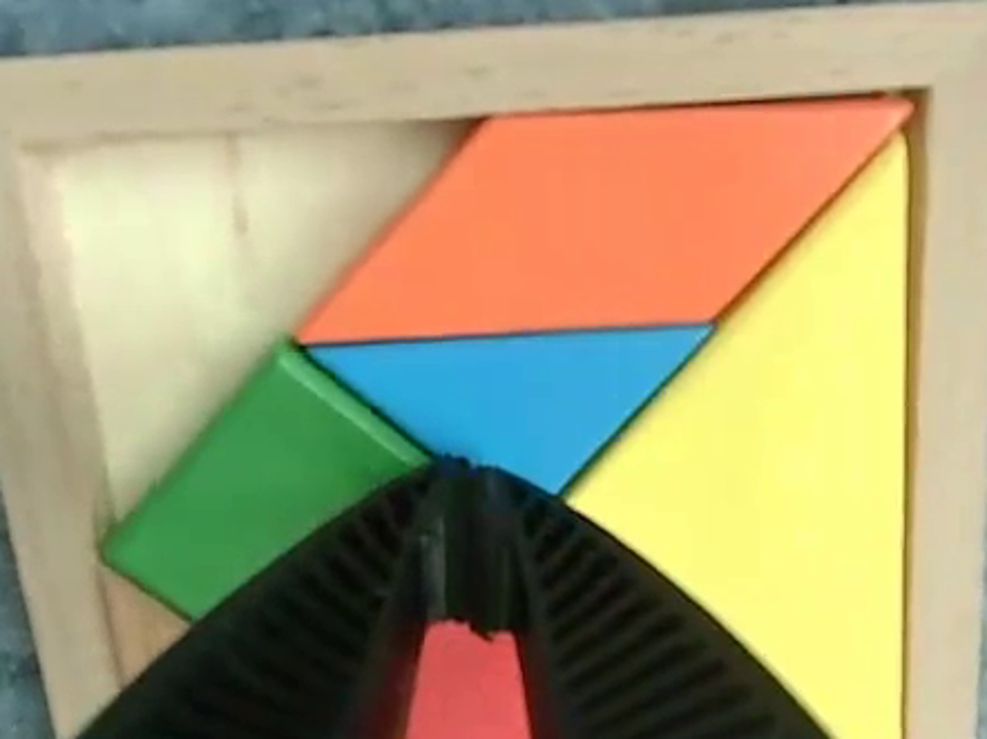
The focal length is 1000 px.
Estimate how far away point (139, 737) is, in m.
0.08
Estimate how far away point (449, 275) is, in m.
0.12
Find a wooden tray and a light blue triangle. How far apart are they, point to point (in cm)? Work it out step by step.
Wooden tray: pixel (472, 56), depth ≈ 11.0 cm
Light blue triangle: pixel (514, 396), depth ≈ 12.0 cm
Gap in the image plane ≈ 3.8 cm
Depth gap = 12.0 − 11.0 = 1.0 cm
Straight-line distance = √(gap in the image plane² + depth gap²) = √(3.8² + 1.0²) = 3.9 cm
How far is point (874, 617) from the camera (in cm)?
13.2
